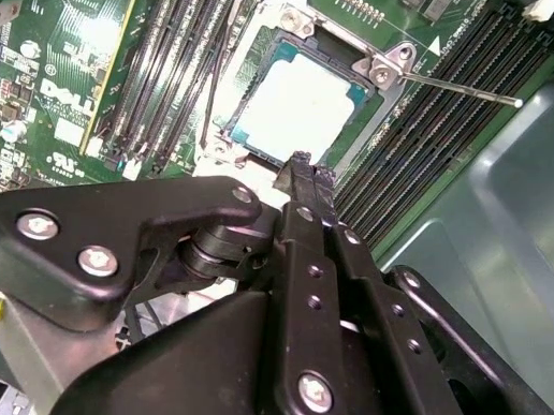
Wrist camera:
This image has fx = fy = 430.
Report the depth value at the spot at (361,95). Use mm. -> It's 195 millimeters away.
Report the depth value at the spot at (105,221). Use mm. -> It's 79 millimeters away.
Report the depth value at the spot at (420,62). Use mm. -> It's 192 millimeters away.
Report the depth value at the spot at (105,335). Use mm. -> It's 70 millimeters away.
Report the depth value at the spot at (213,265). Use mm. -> It's 108 millimeters away.
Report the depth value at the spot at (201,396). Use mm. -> It's 60 millimeters away.
